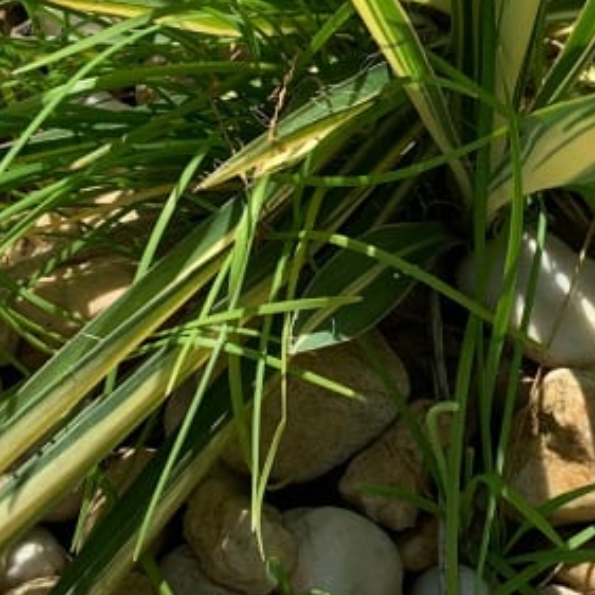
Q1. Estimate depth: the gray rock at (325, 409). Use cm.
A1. 95.0 cm

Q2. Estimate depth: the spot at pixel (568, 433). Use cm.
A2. 95.6 cm

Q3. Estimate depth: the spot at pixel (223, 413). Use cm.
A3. 91.4 cm

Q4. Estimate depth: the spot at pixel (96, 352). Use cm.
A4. 85.7 cm

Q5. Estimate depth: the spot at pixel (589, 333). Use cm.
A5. 97.7 cm

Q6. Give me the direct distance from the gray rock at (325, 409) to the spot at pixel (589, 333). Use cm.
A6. 9.9 cm

